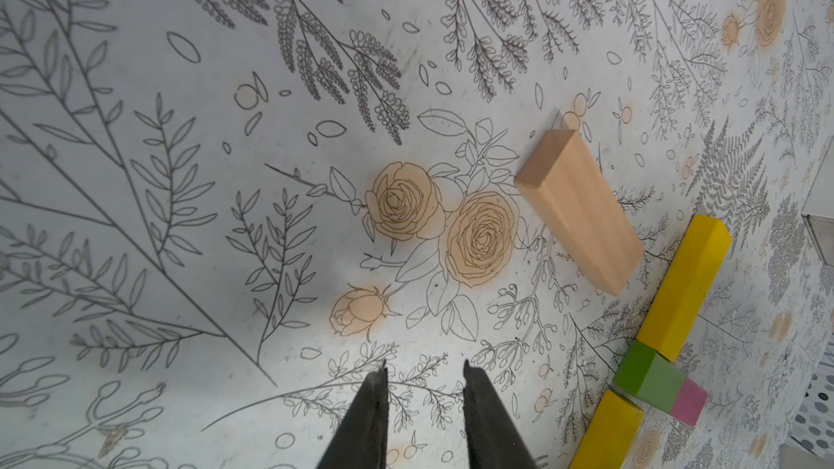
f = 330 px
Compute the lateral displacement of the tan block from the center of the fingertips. 2.8 in right
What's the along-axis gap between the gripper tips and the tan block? 2.5 in
